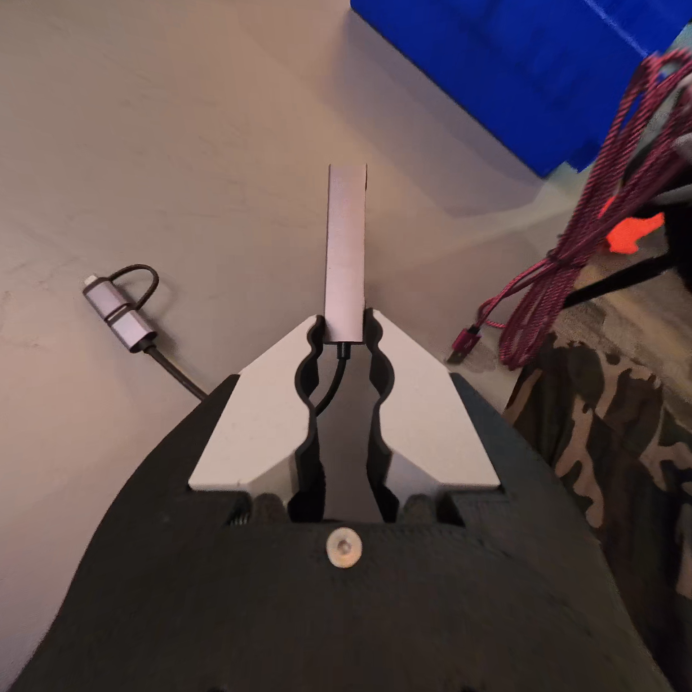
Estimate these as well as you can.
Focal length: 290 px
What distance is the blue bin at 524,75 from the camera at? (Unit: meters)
0.251 meters
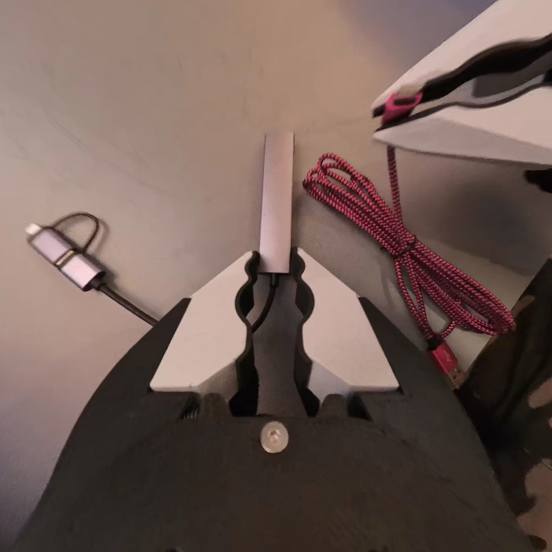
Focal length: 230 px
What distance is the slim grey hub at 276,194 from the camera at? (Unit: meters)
0.156 meters
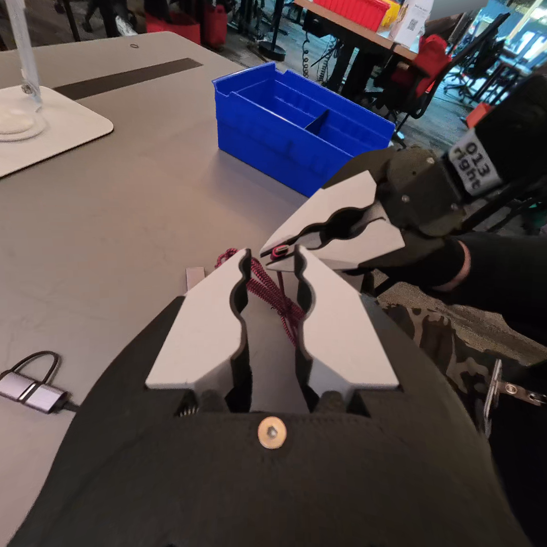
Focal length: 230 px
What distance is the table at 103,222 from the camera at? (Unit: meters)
0.285 meters
